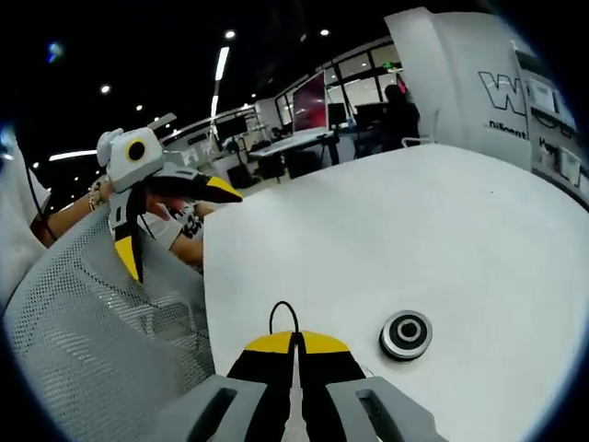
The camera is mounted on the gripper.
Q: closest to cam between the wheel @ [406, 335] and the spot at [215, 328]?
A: The wheel @ [406, 335].
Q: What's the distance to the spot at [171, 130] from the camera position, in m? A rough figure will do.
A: 3.21 metres.
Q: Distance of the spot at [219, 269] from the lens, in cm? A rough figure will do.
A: 27 centimetres.
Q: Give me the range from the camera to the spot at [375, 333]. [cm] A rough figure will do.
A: 14 centimetres.
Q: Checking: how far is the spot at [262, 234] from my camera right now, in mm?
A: 327 millimetres.
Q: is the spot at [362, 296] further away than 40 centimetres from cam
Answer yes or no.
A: No.
